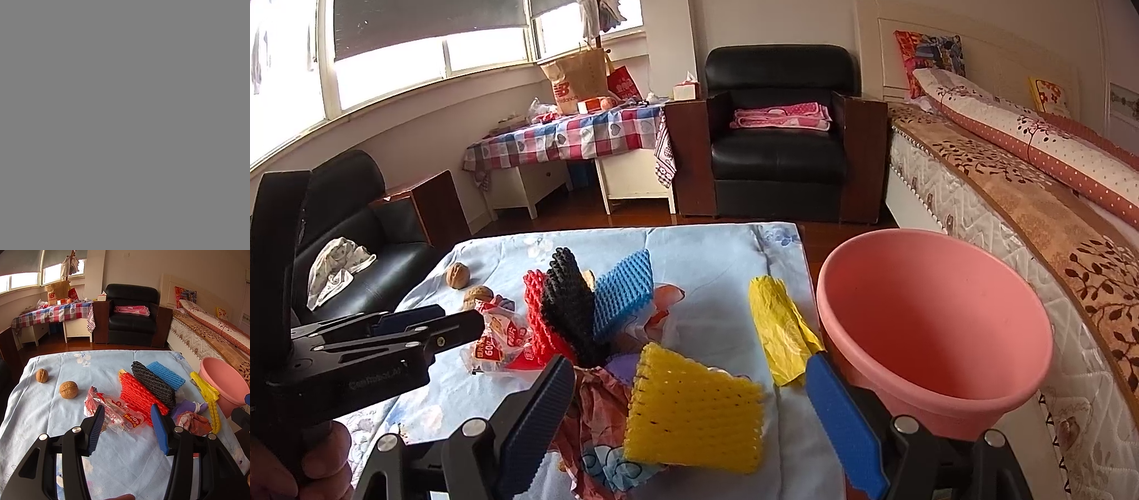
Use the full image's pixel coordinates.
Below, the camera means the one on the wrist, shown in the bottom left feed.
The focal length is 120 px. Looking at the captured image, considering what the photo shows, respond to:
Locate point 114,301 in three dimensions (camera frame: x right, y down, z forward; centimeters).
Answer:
(-14.7, -105.4, 146.5)

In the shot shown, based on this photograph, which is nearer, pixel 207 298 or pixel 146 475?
pixel 146 475

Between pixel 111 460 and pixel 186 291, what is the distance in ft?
6.917

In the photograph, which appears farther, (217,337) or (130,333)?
(130,333)

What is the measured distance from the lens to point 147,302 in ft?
4.917

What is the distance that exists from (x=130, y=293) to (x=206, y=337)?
1281 mm

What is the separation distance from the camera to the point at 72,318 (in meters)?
1.189

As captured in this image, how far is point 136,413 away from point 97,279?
77.84 inches

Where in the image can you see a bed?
(233, 350)

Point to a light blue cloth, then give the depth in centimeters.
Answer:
(50, 419), 17.8 centimeters

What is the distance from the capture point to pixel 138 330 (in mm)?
1297

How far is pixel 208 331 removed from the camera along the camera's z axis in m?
0.784

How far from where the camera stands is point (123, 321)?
1240 millimetres

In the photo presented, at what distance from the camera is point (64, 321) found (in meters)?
1.235

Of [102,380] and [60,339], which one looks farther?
[60,339]

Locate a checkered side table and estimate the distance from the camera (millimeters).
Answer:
[54,313], 1091 millimeters

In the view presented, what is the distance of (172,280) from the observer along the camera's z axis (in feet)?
4.312

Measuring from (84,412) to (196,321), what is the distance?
1396 mm

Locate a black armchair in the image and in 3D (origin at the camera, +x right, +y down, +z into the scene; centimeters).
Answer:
(133,315), at (9.5, -71.0, 129.1)

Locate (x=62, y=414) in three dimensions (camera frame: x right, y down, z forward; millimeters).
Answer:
(-119, 73, 192)

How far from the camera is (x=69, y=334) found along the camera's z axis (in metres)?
1.374
